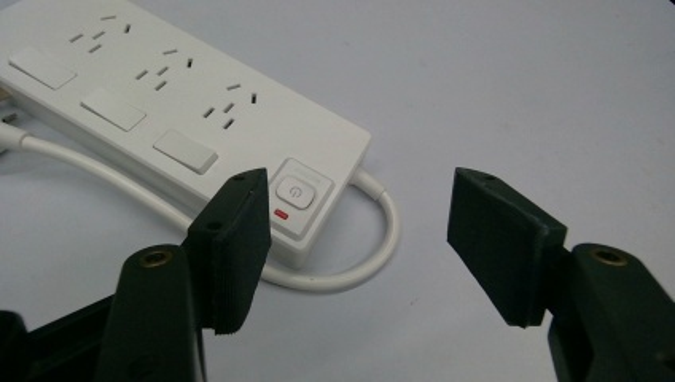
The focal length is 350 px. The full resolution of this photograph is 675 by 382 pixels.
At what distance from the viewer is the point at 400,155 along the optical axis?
229mm

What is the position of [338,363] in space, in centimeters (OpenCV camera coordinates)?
(0.0, 8.1, 16.2)

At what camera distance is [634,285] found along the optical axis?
6.3 cm

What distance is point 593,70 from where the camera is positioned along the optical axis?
32.9cm

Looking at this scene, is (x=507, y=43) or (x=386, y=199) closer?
(x=386, y=199)

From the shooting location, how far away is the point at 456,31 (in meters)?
0.312

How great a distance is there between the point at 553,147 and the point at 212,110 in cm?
24.7

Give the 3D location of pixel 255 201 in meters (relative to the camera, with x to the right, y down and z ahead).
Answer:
(-0.021, 0.003, 0.090)

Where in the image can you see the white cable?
[354, 277]

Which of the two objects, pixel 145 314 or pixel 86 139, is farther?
pixel 86 139

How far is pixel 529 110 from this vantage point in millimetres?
280

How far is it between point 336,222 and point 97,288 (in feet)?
0.390

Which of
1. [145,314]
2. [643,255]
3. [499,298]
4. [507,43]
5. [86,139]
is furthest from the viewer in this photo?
[507,43]

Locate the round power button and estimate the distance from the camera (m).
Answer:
(295, 193), 0.170 m

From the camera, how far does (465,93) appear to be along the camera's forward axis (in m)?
0.273

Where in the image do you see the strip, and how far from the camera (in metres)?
[171, 112], 0.180 metres

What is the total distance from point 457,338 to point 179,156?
0.169 meters

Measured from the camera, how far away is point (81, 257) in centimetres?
16.1

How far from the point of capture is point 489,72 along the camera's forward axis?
0.958 ft

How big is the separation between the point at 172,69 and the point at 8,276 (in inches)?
4.96
